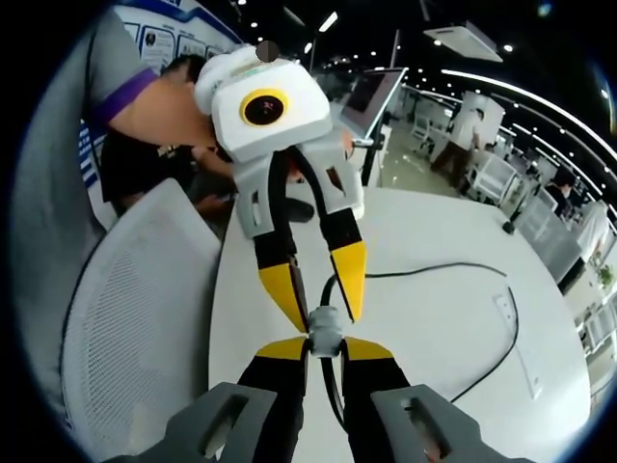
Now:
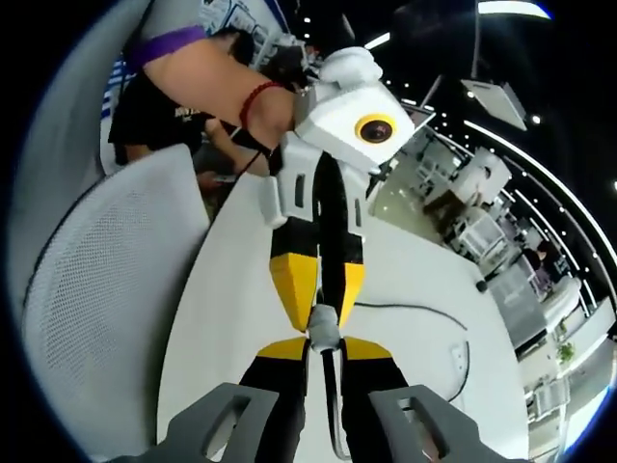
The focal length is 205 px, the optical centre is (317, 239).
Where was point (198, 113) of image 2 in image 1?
[178, 146]
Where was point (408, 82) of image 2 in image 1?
[373, 50]
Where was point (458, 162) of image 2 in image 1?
[450, 112]
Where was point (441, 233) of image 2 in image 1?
[455, 186]
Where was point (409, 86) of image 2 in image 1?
[376, 53]
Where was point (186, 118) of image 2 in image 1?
[170, 154]
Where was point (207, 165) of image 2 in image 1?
[207, 189]
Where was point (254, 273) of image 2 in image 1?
hidden
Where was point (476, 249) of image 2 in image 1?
[494, 192]
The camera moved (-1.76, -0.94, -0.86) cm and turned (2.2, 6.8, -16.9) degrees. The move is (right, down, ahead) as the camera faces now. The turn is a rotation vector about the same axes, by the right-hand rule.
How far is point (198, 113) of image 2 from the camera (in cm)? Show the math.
Match in image 1: (178, 146)
Lens distortion: too large to triangulate
Depth ≈ 66.2 cm
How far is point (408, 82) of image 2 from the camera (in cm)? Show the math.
Match in image 1: (373, 50)
Lens distortion: too large to triangulate
Depth ≈ 350.0 cm
